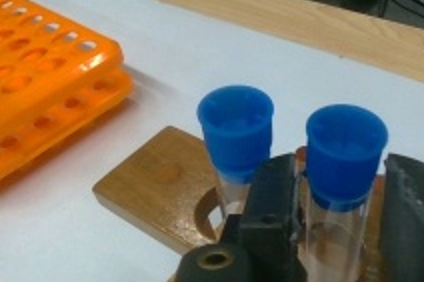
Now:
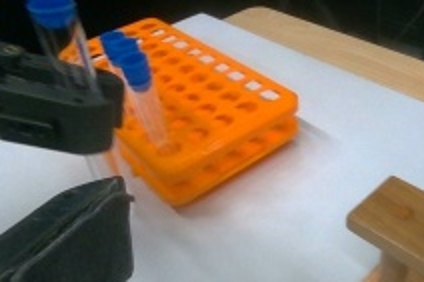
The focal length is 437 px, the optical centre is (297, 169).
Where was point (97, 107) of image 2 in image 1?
out of view
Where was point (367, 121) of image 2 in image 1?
[223, 69]
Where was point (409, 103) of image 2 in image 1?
[273, 43]
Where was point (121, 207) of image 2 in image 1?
on the gripper
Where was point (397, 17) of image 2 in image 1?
out of view
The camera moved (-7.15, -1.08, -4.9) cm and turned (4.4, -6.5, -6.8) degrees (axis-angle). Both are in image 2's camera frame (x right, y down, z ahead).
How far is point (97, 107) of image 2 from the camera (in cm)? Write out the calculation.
Match in image 1: out of view, so can't triangulate
Estimated depth ~ 15.7 cm
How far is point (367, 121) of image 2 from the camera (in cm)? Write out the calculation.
Match in image 1: (223, 69)
Lens distortion: small
With the camera's turn undone = (223, 69) rotated by (-4.4, 6.5, 6.8) degrees = (284, 100)
Shift in x = 284 - 367 = -83 px
Pixels from centre = 284 - 297 = -13 px
Depth = (focal length * move right - pixels from centre * move ahead) / shift = (437 * (-7.15) - (-13) * (-4.9)) / (-83) = (-3124.55 - 63.7) / (-83) = -3188.25 / (-83) = 38.4 cm
